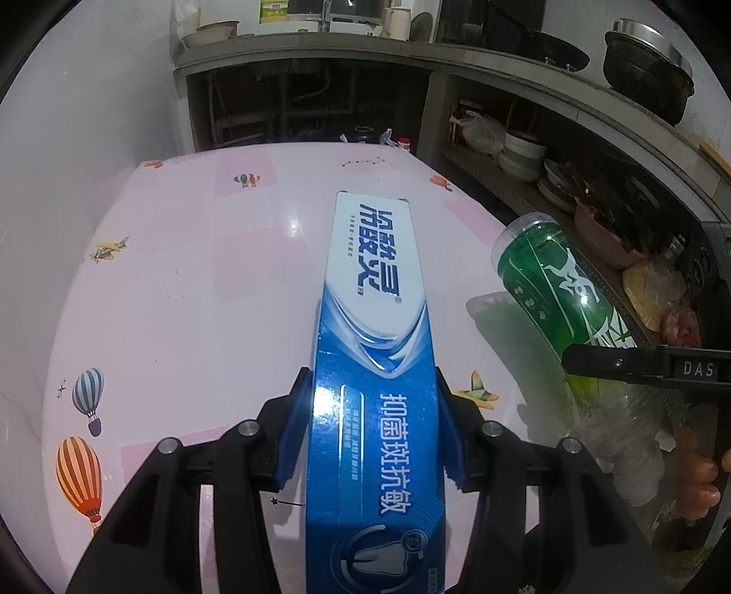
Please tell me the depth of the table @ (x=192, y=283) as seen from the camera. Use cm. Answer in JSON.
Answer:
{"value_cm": 23.2}
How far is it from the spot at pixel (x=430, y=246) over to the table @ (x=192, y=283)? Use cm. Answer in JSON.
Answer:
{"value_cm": 25.1}
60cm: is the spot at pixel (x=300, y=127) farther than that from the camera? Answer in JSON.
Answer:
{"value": true}
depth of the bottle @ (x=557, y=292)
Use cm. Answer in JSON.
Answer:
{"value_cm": 16.3}
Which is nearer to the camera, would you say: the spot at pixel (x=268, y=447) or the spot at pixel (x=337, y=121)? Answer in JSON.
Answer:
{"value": "spot at pixel (x=268, y=447)"}
